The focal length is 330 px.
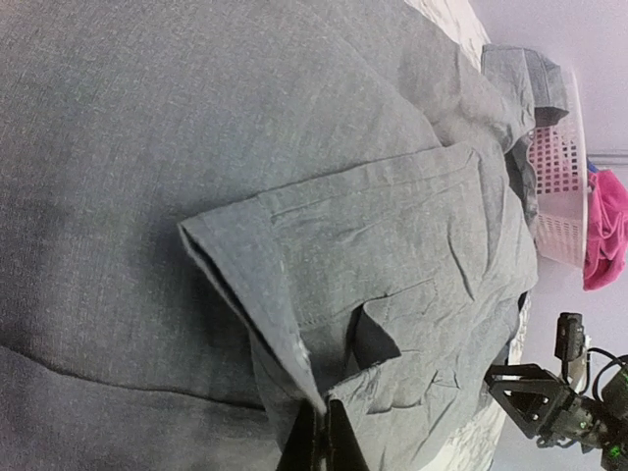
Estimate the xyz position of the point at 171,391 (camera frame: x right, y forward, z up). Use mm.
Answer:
(-52, 100, -52)

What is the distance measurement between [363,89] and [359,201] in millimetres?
60

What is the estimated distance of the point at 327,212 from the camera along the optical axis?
14.6 centimetres

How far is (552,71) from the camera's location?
1.102 feet

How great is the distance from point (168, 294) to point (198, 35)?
9.2cm

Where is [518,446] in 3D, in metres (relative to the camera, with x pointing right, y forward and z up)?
(0.442, 0.548, -0.456)

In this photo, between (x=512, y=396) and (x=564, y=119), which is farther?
(x=564, y=119)

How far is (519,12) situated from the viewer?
309 mm

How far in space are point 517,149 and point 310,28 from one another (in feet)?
0.961

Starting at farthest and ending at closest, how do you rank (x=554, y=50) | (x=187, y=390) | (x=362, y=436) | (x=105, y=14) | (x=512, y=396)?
(x=554, y=50) → (x=512, y=396) → (x=362, y=436) → (x=187, y=390) → (x=105, y=14)

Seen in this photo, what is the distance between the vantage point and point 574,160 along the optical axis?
34.4 cm

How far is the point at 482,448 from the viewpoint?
0.446 metres

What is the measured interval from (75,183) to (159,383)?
0.070m

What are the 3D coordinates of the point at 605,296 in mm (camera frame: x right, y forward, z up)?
(596, 506, -114)

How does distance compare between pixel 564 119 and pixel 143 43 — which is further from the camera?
pixel 564 119

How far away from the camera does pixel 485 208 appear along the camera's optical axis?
8.69 inches

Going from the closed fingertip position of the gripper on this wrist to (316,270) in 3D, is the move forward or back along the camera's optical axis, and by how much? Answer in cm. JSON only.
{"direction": "forward", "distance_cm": 5.1}

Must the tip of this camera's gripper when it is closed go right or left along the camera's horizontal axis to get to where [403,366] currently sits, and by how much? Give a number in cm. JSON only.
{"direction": "right", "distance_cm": 5.0}

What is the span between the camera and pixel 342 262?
15.3 cm

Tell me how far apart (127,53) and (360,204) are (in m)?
0.118

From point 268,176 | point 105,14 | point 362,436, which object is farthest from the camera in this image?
point 362,436

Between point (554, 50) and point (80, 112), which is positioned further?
point (554, 50)

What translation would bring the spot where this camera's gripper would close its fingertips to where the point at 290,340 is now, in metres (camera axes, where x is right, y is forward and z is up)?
(-0.011, 0.021, 0.019)

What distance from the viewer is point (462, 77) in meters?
0.208

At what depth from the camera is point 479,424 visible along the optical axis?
0.394 metres

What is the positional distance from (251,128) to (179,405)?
4.16 inches

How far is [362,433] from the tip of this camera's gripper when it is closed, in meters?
0.097
